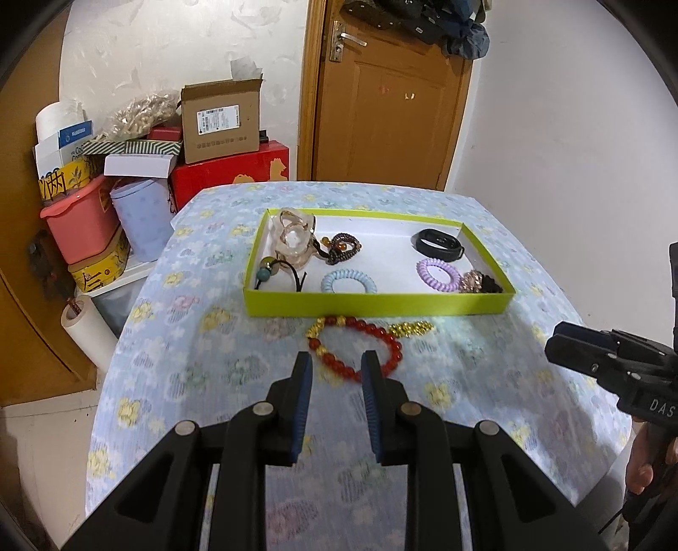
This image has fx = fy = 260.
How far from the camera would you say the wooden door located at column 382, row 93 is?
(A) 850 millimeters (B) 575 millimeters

(A)

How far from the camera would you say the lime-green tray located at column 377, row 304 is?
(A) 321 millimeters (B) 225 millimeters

(B)

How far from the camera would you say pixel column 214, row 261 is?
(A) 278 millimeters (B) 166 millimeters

(A)

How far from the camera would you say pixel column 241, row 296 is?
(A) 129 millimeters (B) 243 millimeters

(B)

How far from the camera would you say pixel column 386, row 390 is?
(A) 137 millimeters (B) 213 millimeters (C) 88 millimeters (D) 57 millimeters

(C)

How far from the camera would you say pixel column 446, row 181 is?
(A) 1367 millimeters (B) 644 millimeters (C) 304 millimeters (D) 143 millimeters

(A)

